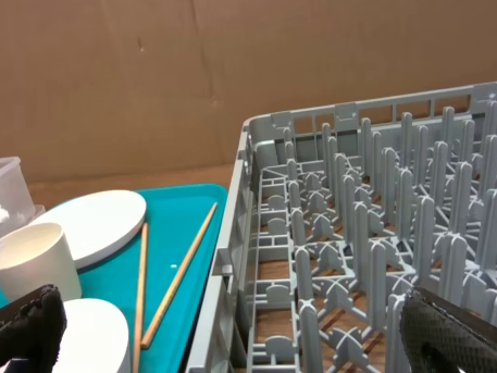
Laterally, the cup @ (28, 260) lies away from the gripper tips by 18 cm to the left.
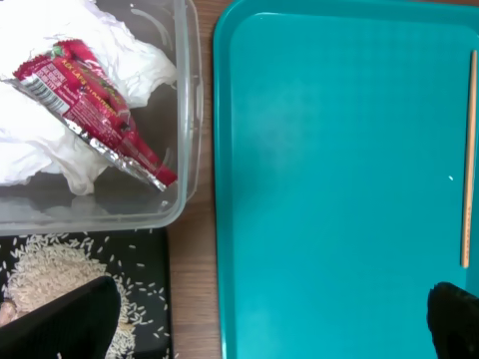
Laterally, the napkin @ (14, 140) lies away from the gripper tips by 21 cm to the left.
